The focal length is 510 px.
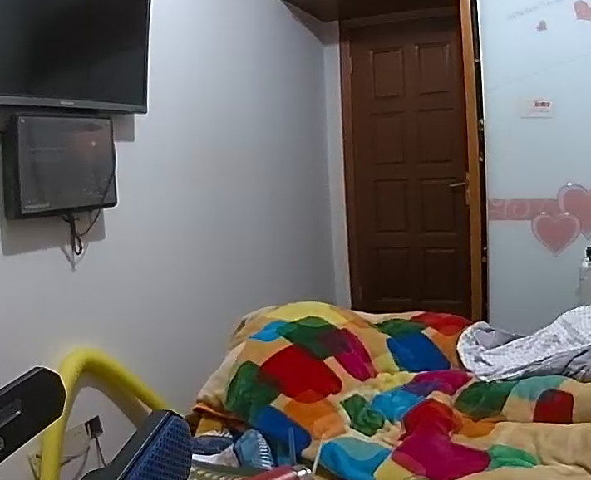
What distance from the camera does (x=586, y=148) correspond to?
2038 millimetres

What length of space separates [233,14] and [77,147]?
1.24 m

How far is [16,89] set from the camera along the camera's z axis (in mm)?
1276

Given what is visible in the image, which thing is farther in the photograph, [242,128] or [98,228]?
[242,128]

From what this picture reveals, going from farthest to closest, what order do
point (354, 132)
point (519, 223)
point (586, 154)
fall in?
point (354, 132) → point (519, 223) → point (586, 154)

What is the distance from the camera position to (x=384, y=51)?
3085 mm

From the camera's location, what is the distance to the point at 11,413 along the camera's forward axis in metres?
0.14

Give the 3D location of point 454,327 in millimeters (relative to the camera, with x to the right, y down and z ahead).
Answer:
(436, 243, 1361)

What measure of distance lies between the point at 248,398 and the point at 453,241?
2.21m

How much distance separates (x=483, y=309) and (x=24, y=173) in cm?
205.4

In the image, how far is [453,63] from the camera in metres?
2.86

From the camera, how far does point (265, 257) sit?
2.65 meters

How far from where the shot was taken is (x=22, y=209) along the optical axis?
131.5cm

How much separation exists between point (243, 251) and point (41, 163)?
1242 millimetres

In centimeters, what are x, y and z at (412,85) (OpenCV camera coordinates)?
(69.1, -96.2, 301.2)

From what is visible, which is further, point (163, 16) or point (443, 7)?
point (443, 7)

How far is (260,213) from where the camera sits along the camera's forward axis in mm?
2611

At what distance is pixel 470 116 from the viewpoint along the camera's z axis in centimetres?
225.6

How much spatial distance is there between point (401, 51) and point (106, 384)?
8.264ft

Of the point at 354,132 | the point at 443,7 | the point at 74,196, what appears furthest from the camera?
the point at 354,132

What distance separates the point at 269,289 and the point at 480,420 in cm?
180.1

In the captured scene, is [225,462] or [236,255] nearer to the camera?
[225,462]

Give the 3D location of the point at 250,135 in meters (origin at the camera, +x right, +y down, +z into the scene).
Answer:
(-0.234, -0.518, 2.539)
